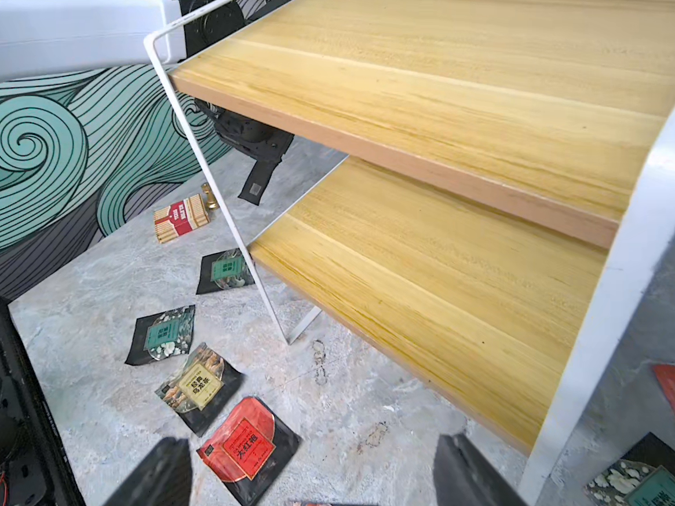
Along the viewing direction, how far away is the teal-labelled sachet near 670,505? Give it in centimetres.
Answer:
approximately 35.1 centimetres
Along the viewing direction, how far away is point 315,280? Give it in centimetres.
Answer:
approximately 34.3 centimetres
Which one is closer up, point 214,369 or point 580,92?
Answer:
point 580,92
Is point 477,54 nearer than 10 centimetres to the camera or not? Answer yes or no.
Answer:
no
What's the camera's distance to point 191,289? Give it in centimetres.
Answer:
approximately 57.2 centimetres
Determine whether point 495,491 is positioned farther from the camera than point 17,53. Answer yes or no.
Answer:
no
